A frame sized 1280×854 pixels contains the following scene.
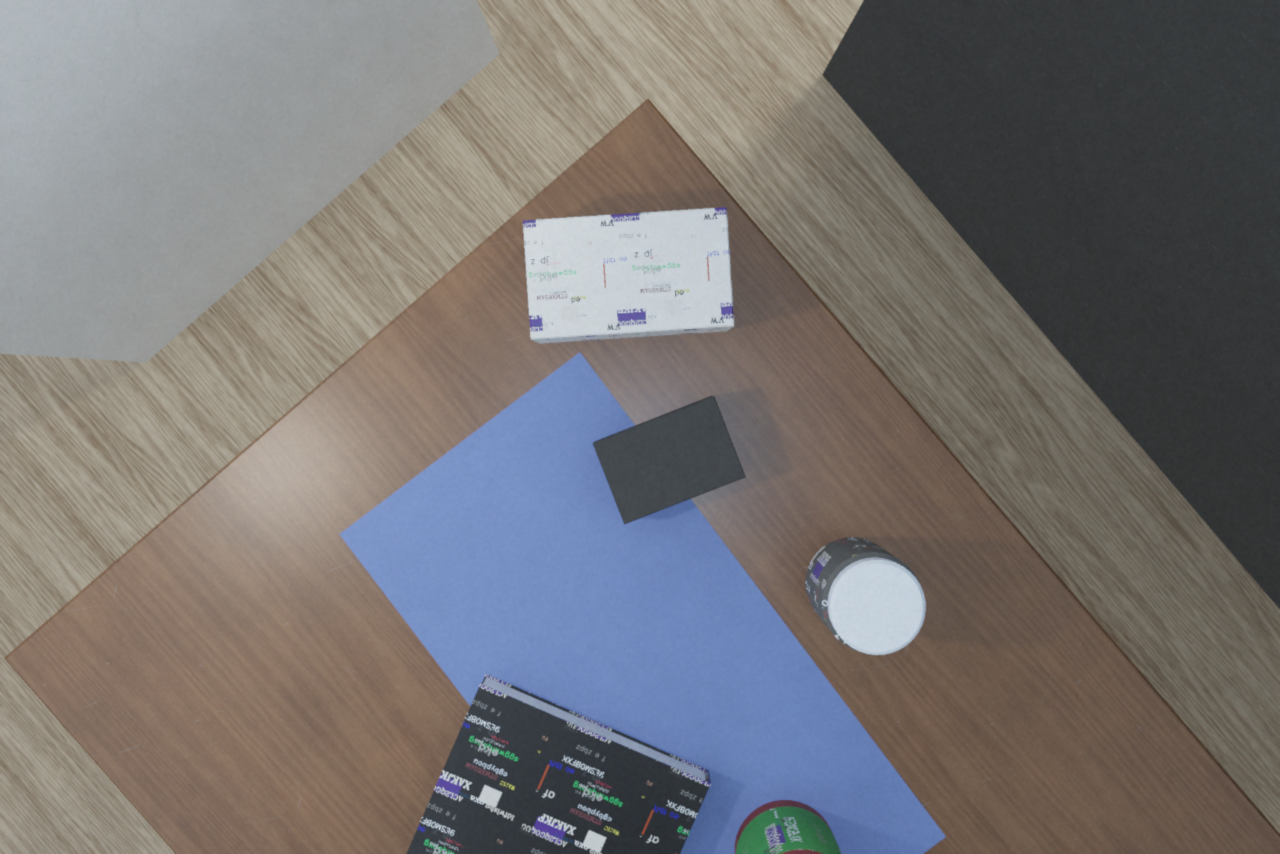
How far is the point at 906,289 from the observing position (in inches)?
68.00

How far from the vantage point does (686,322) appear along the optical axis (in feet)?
2.749

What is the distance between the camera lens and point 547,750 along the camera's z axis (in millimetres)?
886

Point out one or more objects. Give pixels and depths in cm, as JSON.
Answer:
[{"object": "jar", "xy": [865, 595], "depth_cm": 80.4}]

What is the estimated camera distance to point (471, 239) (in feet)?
5.669

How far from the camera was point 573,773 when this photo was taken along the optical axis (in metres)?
0.886

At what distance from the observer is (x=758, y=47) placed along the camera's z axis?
1720 millimetres

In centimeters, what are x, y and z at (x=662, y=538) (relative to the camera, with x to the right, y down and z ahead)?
(1.5, 7.4, 91.4)

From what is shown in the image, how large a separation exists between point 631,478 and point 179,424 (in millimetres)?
1038

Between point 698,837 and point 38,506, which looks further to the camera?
point 38,506

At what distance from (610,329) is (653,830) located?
32.4cm

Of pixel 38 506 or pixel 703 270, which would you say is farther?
pixel 38 506

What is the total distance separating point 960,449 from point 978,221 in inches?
11.57

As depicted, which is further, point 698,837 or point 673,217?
point 698,837

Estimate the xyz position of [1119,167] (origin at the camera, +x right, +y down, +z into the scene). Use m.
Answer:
(0.404, -0.219, 1.161)

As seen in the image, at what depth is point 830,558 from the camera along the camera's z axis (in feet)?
2.819

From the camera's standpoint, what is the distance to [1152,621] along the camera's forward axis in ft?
5.698

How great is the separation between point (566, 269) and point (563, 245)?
0.015 metres
